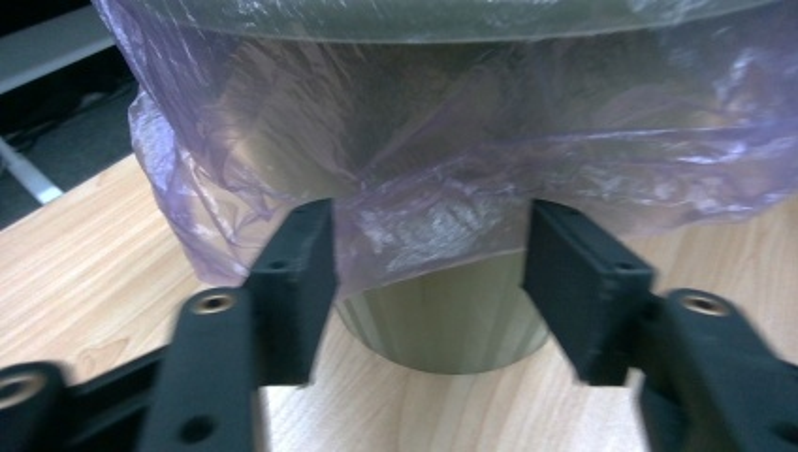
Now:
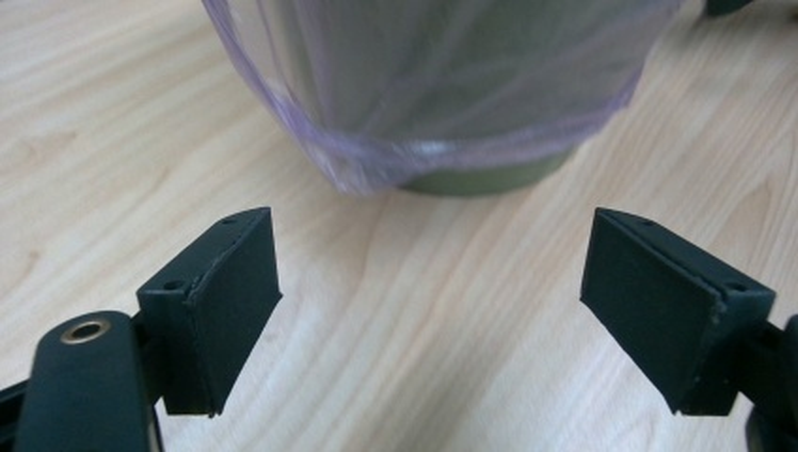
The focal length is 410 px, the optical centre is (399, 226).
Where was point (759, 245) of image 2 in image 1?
hidden
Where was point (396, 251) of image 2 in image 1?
[424, 431]
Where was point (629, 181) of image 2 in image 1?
hidden
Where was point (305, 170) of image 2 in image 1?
[334, 354]
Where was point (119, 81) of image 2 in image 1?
[160, 277]
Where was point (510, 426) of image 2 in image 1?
out of view
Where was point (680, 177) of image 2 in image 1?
hidden
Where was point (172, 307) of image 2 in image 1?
on the gripper
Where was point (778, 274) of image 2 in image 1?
hidden
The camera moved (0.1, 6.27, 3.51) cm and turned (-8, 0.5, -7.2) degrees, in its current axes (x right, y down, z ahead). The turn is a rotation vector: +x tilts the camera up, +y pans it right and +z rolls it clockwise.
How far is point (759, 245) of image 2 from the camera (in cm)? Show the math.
In image 1: hidden, so can't triangulate
Depth by eye ≈ 18.5 cm
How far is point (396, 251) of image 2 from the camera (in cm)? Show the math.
In image 1: (424, 431)
Lens distortion: small
Corrected for the turn = (424, 431) rotated by (8, -0.5, 7.2) degrees = (398, 365)
Parallax in y = 365 - 251 = 114 px
Pixels from centre = 365 - 226 = 139 px
Depth = (focal length × move down - pixels from centre × move ahead) / parallax = (410 × 6.27 - 139 × 3.51) / 114 = (2570.7 - 487.89) / 114 = 2082.81 / 114 = 18.3 cm
